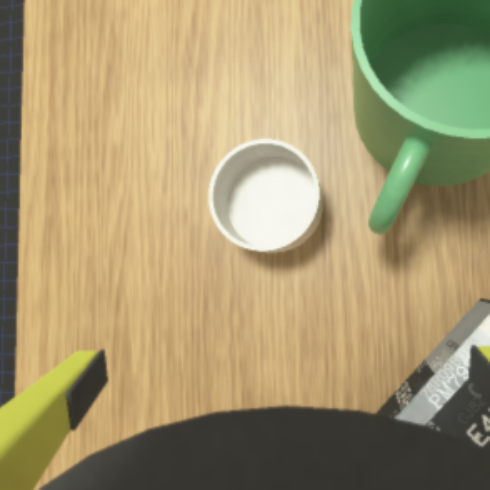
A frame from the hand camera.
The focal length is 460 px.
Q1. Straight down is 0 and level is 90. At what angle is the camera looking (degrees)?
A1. Approximately 14°

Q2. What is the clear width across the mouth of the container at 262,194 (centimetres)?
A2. Approximately 5.1 cm

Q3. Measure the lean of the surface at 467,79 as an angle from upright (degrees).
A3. Approximately 90°

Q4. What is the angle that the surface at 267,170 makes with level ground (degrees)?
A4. Approximately 0°

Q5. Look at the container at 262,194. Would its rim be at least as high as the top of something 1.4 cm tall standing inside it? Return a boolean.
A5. True

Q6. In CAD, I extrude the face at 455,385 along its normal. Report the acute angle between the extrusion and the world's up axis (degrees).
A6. Approximately 0°

